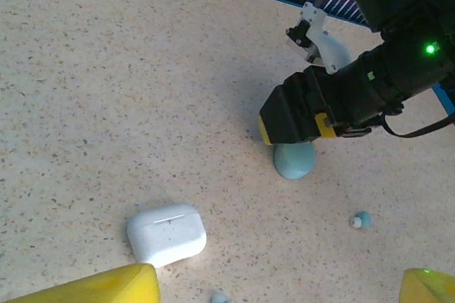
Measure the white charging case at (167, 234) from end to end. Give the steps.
Real size ≈ 5.6 cm
Endpoints: (131, 246), (201, 223)
Size in pixels = √((201 - 131)² + (246 - 223)²) = 74 px
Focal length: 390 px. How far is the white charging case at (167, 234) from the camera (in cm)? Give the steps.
Distance from the camera = focal length · real size / size in pixels = 390 · 5.6 / 74 = 29.5 cm
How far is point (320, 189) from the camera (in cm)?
44.5
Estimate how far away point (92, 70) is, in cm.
36.0
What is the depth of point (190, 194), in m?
0.348
